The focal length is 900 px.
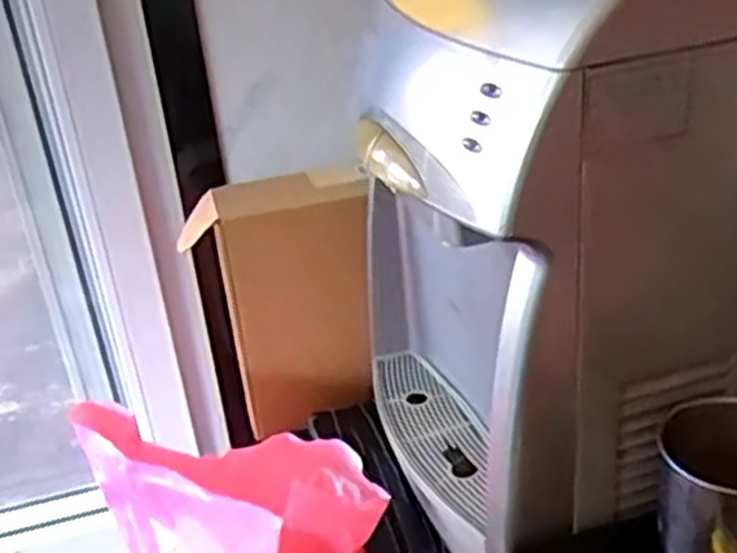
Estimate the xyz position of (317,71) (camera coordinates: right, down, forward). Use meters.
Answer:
(-0.055, -0.221, 0.974)

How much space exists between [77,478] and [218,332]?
0.40m

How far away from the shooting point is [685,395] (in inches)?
23.44

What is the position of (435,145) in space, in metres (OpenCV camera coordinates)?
(0.041, -0.080, 0.555)

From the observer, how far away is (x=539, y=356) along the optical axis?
21.77 inches

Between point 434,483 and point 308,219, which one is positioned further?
point 308,219

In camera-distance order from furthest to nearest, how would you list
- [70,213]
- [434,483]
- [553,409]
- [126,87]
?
1. [70,213]
2. [126,87]
3. [434,483]
4. [553,409]

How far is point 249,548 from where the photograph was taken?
66.9cm

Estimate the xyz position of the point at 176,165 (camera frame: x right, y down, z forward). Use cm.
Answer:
(-20.6, -12.0, 96.4)

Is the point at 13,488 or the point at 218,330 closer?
the point at 218,330

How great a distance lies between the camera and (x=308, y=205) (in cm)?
89.4

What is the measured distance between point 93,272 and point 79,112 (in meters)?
0.21

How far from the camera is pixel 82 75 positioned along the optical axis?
87.4 centimetres

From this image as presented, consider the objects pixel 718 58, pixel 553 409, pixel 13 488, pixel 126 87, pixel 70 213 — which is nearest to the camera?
pixel 718 58

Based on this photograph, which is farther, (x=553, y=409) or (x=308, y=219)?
(x=308, y=219)

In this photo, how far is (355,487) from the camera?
2.409 feet

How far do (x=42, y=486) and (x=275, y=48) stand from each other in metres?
0.73

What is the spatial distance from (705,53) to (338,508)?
400 mm

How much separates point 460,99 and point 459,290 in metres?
0.25

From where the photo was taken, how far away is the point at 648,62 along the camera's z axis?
18.61 inches

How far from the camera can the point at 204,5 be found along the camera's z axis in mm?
858

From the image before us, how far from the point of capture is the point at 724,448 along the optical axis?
0.55m

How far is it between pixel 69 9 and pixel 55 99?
9.7cm
